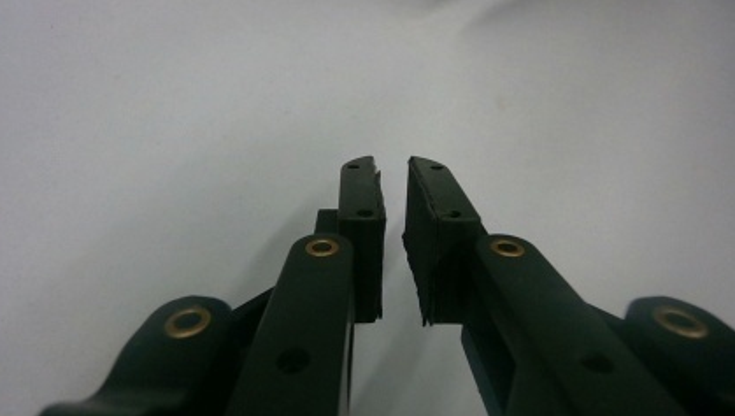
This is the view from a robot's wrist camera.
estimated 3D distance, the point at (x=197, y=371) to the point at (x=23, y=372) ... 7.9 cm
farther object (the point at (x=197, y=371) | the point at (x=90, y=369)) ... the point at (x=90, y=369)
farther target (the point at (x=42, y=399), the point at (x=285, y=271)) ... the point at (x=42, y=399)
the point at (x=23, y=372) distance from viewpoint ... 9.4 cm
